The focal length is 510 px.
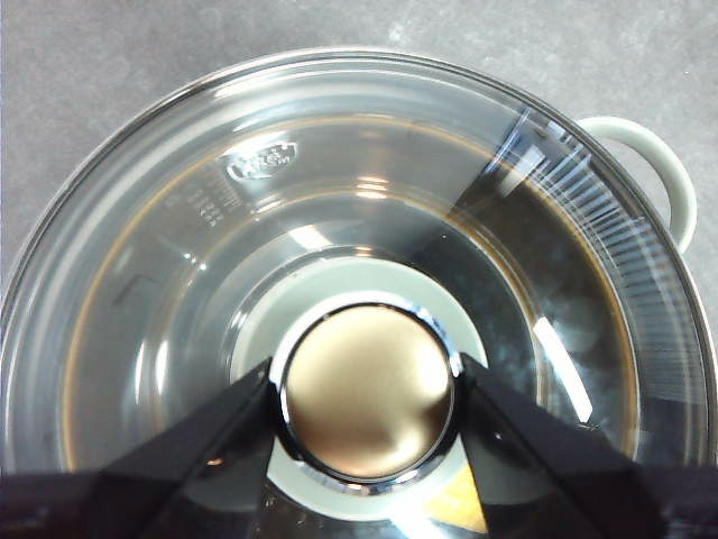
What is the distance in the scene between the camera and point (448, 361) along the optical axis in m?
0.110

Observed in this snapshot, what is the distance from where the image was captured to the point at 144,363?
19.7 cm

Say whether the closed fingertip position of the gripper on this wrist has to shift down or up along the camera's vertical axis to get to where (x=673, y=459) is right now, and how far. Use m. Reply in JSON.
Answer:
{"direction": "down", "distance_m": 0.039}

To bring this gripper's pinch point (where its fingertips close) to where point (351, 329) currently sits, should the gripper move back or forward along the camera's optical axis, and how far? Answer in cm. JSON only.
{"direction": "back", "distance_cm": 1.9}

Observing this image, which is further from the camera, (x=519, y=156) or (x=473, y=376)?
(x=519, y=156)

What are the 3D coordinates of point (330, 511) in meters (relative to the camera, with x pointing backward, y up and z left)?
(-0.133, -0.063, 0.010)

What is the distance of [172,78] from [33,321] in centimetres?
21.9

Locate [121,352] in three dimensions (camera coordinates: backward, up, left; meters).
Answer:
(-0.193, -0.031, 0.093)

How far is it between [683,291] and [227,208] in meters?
0.170

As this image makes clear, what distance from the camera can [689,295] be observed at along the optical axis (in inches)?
7.03

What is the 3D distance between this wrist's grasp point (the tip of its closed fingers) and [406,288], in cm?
5.1

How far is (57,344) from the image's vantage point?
0.180 meters

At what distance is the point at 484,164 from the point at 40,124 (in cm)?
29.1

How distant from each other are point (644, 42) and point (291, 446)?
38.7 centimetres

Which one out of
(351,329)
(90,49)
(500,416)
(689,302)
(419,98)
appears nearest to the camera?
(500,416)

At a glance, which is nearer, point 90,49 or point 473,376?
point 473,376

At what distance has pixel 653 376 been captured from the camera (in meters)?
0.185

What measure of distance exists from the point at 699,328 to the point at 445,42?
10.07 inches

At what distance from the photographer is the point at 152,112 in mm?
177

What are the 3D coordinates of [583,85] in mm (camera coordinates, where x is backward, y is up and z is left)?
(-350, 126, -148)

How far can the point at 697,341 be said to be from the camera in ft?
0.582

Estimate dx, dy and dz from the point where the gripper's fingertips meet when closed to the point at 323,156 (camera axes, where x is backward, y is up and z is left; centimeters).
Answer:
(-6.8, 7.2, 1.7)

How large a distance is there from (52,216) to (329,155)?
0.100 meters

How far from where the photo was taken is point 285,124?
19.2 centimetres

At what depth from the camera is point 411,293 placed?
175 millimetres

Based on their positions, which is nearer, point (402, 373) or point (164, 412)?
point (402, 373)

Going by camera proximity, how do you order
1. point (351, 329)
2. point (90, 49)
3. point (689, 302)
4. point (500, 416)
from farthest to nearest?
point (90, 49), point (689, 302), point (351, 329), point (500, 416)
